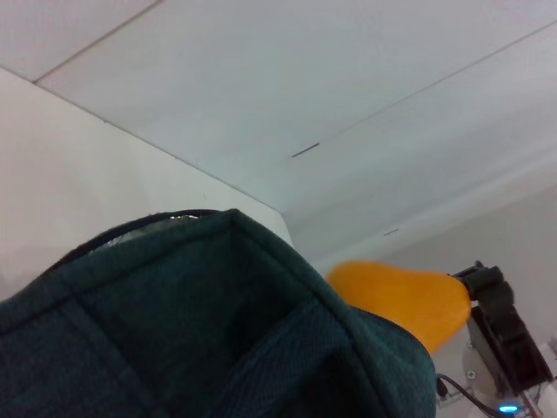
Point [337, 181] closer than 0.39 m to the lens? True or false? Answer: False.
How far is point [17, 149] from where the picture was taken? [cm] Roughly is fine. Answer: Approximately 40 cm.
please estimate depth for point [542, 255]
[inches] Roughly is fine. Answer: Approximately 59 in.
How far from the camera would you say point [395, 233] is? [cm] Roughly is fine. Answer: Approximately 141 cm.
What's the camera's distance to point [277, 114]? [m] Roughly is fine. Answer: Approximately 0.63 m.
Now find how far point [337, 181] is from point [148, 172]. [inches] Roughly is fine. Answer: Approximately 16 in.
